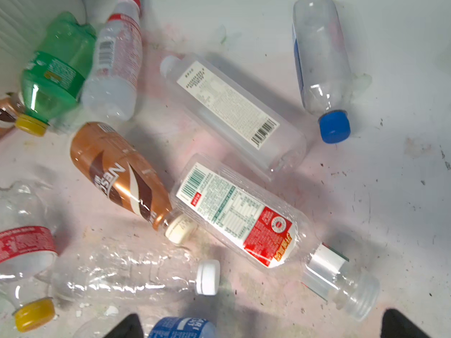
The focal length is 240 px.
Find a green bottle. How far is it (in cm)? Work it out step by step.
Position in the image: (57, 69)
Edge pixels: (32, 134), (75, 19)
Span in the image = √((75 - 32)² + (134 - 19)²) = 123 px
Physical span ≈ 16.1 cm
Distance = focal length · physical span / span in the image = 240 · 16.1 / 123 = 31.4 cm
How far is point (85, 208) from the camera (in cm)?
31.4
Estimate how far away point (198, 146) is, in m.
0.314
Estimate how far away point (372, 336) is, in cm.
23.4
